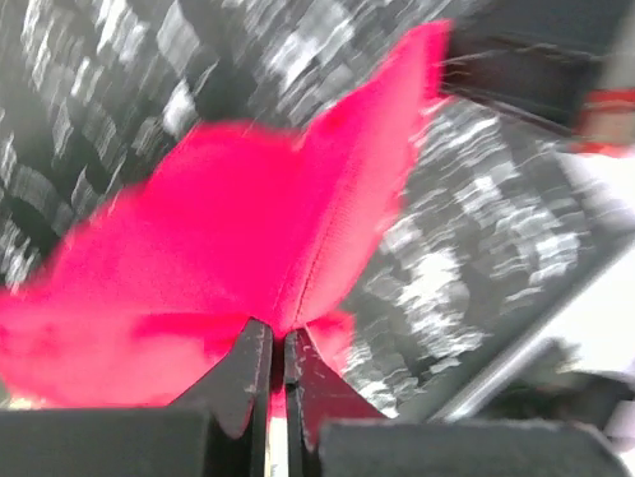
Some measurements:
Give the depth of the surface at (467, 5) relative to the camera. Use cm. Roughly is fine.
Estimated at 58 centimeters.
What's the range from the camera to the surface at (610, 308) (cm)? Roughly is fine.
I'd estimate 60 centimeters.
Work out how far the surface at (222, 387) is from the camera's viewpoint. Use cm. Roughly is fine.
Approximately 9 centimeters.
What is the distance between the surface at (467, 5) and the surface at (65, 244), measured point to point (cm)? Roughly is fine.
50 centimeters or so.
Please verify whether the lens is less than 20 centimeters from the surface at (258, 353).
yep
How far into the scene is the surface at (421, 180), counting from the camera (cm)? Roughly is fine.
Approximately 54 centimeters.
